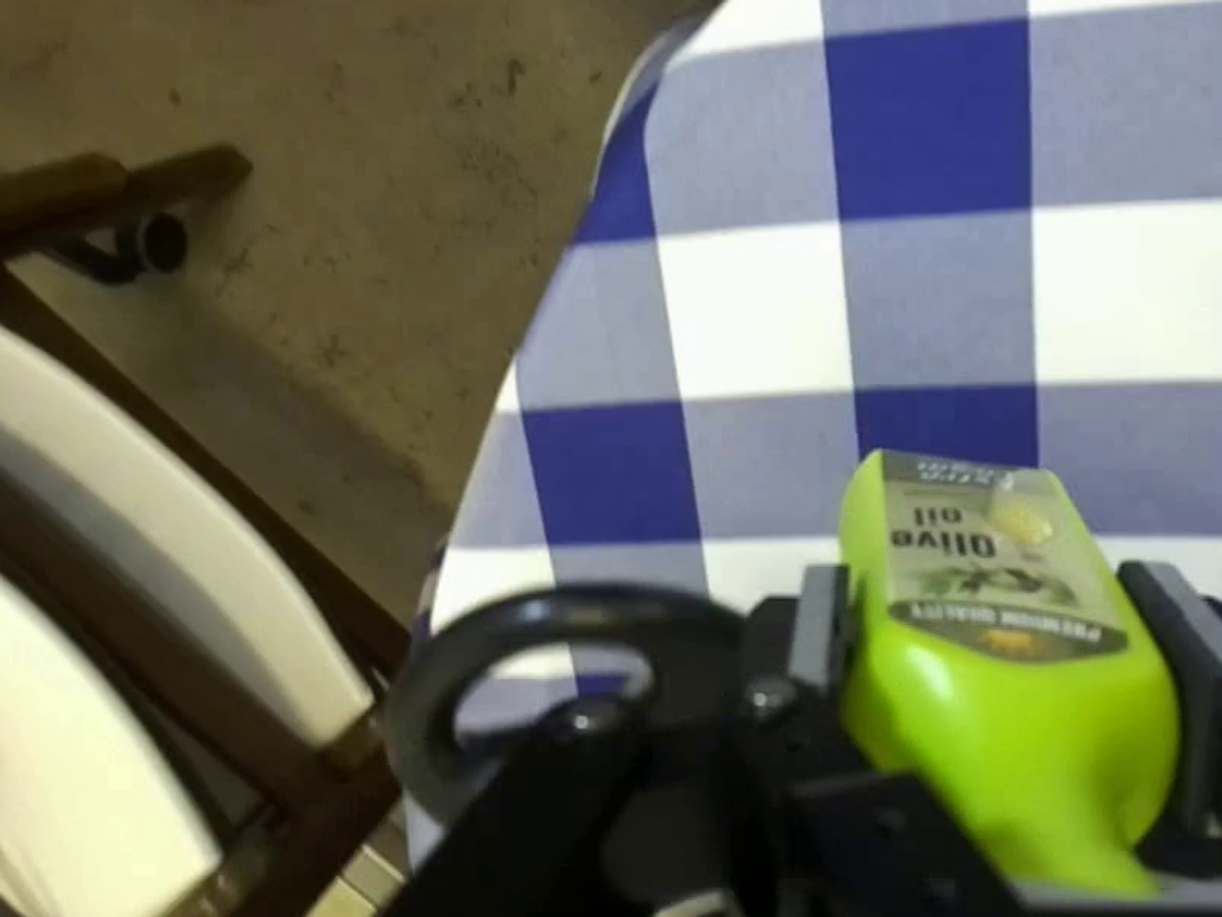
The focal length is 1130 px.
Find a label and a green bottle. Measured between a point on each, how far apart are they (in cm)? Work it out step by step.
Label: at (992, 578), depth ≈ 15.7 cm
Green bottle: at (1012, 701), depth ≈ 13.3 cm
Gap across the image ≈ 1.3 cm
Depth gap = 15.7 - 13.3 = 2.4 cm
Distance = sqrt(gap across the image^2 + depth gap^2) = sqrt(1.3^2 + 2.4^2) = 2.7 cm
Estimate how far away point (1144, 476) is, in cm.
26.5
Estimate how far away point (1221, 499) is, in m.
0.264
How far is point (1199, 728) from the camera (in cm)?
13.9
